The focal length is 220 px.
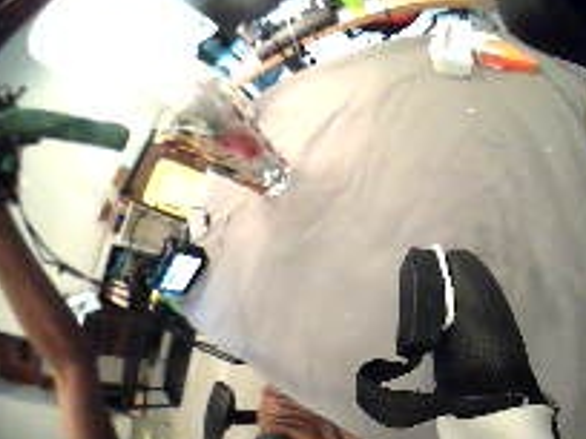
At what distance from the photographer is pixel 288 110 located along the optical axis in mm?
691

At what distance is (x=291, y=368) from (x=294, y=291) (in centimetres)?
11.6

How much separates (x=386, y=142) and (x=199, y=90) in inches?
12.43

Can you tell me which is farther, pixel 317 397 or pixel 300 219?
pixel 300 219

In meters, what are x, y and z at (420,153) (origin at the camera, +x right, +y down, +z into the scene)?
(0.190, -0.108, 0.315)

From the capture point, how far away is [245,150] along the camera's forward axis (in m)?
0.389

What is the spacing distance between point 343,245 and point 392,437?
249mm

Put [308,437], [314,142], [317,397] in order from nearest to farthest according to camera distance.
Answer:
[317,397] → [308,437] → [314,142]

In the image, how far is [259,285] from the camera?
1.246 ft

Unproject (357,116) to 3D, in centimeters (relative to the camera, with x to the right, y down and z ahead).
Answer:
(13.3, -22.1, 45.3)

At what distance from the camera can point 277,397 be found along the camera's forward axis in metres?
0.390

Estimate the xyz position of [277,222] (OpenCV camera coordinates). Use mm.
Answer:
(-30, 4, 436)

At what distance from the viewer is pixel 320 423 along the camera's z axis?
311 millimetres

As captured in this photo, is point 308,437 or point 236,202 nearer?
point 308,437

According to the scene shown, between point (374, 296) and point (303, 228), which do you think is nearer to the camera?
point (374, 296)

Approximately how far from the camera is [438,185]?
0.895 feet

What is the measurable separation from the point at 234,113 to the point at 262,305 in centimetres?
32.9

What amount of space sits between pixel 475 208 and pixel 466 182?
0.041 metres

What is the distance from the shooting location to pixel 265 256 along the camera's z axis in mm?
408

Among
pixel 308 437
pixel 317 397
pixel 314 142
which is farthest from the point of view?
pixel 314 142

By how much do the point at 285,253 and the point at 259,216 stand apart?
139mm

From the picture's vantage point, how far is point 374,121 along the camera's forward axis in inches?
16.21

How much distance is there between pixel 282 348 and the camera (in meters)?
0.279
